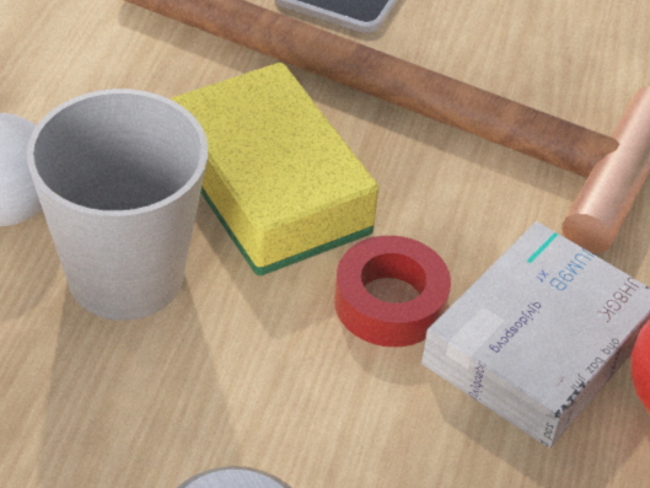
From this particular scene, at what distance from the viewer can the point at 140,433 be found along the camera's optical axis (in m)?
0.671

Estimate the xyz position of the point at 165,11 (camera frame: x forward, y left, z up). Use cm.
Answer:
(85.2, 9.3, 13.5)

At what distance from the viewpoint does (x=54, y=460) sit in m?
0.658

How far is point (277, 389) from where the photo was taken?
69.2cm

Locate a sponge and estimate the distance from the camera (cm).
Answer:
(279, 170), 73.7 cm

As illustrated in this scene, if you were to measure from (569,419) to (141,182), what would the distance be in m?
0.235

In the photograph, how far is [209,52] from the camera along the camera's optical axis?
33.36 inches

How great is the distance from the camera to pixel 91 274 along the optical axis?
0.683 metres

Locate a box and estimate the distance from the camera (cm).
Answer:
[541,332], 68.8 cm

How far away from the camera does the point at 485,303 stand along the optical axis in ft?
2.289

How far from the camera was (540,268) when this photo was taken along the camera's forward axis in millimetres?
714

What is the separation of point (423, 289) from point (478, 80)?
16.9 centimetres

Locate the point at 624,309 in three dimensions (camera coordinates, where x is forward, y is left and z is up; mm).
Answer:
(700, -141, -31)

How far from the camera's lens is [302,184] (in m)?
0.731
